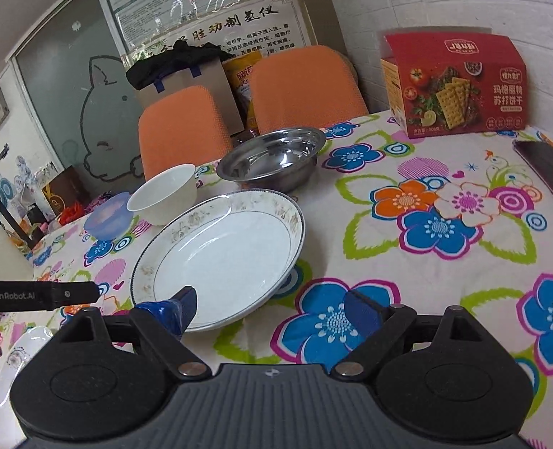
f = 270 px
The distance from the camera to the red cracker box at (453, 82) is 26.9 cm.
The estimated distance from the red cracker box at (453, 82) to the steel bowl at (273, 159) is 28.2 cm.
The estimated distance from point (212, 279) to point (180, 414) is 21.1 cm.
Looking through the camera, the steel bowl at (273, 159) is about 36.2 cm away.
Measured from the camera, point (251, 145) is 37.6 cm away.
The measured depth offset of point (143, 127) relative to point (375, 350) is 80.0 cm.
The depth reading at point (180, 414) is 3.9 cm.
